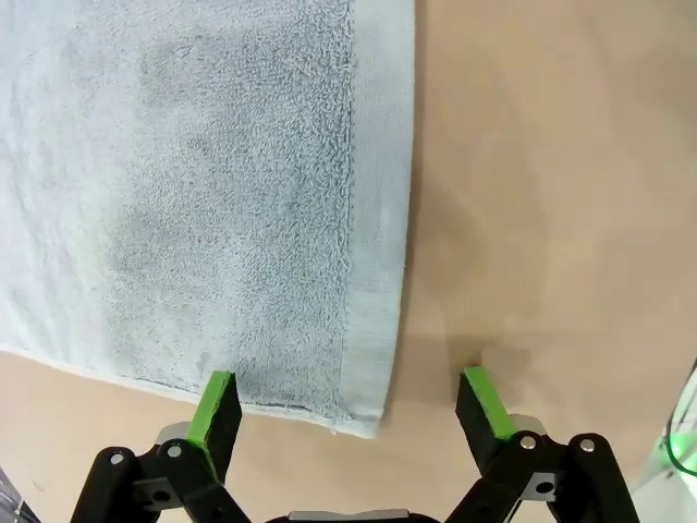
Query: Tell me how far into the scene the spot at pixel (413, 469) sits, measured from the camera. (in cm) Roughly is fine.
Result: ~16 cm
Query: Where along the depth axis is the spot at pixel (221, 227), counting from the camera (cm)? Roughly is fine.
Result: ~14 cm
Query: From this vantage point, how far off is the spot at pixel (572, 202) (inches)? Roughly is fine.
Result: ~4 in
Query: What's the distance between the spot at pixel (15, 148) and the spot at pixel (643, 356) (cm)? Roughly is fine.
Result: ~30 cm
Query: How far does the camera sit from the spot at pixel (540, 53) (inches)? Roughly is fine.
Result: ~4 in
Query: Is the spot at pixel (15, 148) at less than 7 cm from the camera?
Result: no
